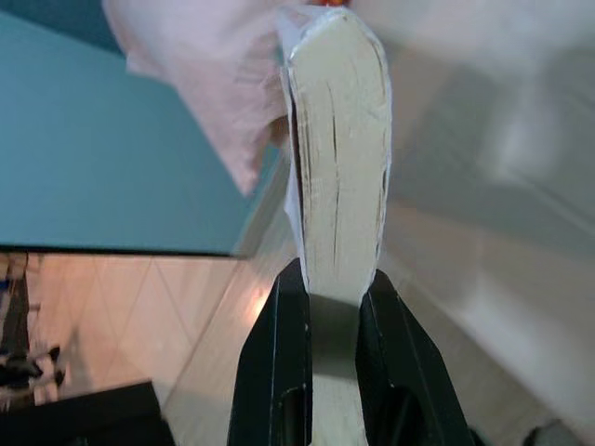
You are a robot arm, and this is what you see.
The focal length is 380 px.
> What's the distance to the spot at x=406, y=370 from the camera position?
About 0.066 m.
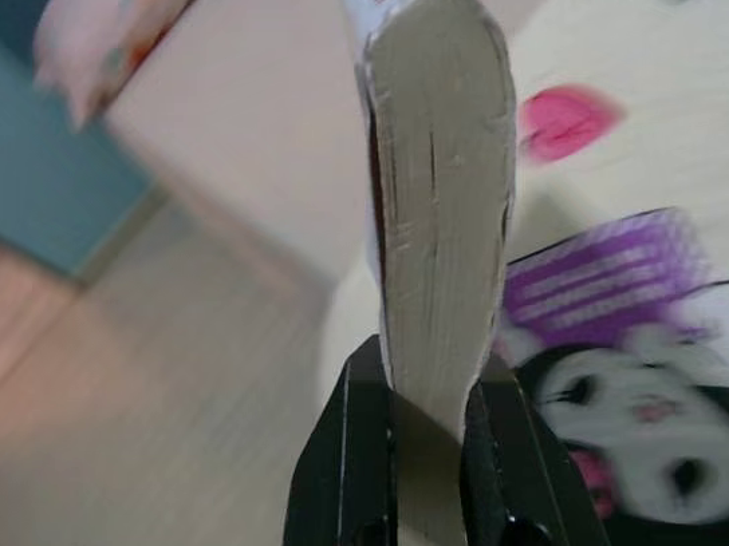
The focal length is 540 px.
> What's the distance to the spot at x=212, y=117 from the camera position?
About 0.820 m.
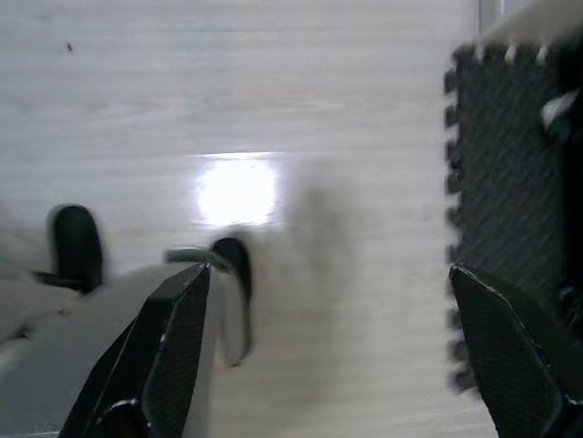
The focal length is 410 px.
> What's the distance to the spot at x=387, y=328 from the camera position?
About 0.623 m.
